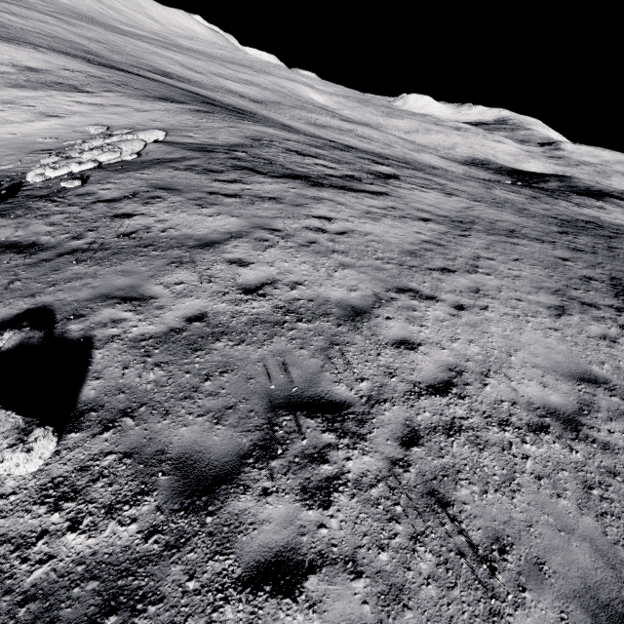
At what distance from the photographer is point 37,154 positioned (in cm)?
1332

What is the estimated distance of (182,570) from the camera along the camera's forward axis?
287 centimetres

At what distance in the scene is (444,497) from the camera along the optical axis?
3.85 metres

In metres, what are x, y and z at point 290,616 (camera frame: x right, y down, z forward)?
(-0.19, 2.68, 2.74)

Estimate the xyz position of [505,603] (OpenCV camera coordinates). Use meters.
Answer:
(1.93, 2.90, 3.11)

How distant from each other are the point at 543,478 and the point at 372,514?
2.65 meters

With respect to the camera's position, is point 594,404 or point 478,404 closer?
point 478,404

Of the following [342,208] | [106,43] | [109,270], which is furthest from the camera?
[106,43]

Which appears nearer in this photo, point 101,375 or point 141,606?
point 141,606

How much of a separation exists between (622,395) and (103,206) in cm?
1335

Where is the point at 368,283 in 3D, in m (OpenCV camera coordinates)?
(1.34, -0.69, 7.44)

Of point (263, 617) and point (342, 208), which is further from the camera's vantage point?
point (342, 208)

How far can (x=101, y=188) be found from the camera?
9.86 meters

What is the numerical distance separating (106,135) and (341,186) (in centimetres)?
1172

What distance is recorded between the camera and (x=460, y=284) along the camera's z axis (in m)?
8.42

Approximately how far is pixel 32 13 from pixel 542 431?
101 meters

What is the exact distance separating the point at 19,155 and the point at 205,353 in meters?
15.3

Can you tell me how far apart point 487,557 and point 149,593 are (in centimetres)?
341

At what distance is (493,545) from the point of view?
3520mm

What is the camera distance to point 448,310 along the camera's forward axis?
7188 millimetres

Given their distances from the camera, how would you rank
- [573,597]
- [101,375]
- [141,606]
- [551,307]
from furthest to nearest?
[551,307], [101,375], [573,597], [141,606]

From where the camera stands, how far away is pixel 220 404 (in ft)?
14.3

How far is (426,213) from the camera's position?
44.7ft
